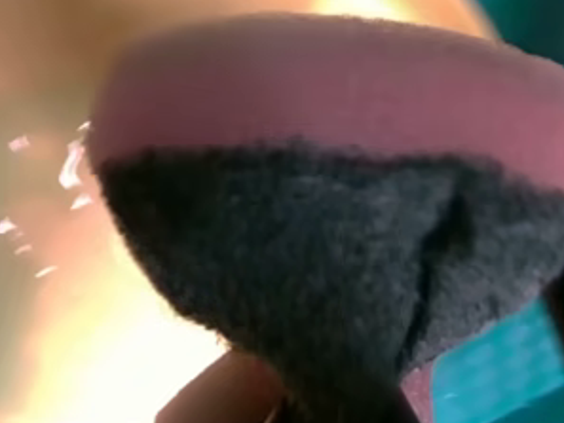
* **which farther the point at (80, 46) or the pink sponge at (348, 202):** The point at (80, 46).
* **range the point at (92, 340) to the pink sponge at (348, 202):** 0.14 m.
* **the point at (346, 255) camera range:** 0.07 m.
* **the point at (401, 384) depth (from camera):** 0.07 m.
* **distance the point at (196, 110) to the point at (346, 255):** 0.02 m.
